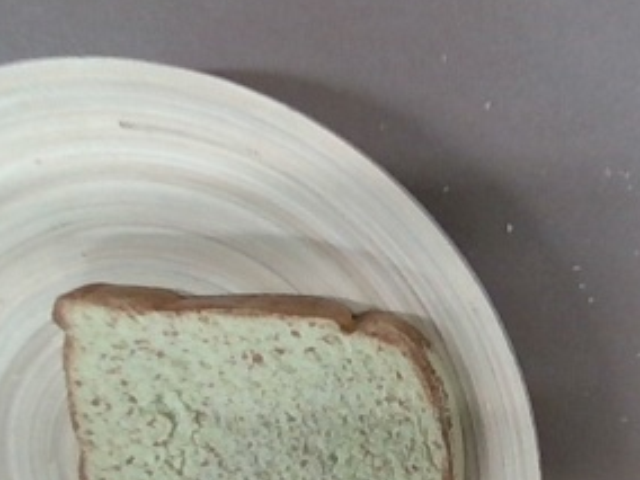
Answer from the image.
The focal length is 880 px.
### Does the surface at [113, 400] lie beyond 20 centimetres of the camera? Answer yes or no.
yes

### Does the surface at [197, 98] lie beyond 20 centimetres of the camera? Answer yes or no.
yes

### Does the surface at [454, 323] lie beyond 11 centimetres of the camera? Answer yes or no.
yes

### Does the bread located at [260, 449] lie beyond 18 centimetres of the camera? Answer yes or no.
yes

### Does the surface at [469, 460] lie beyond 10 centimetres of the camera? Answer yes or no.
yes

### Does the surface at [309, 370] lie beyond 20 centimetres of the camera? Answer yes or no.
yes

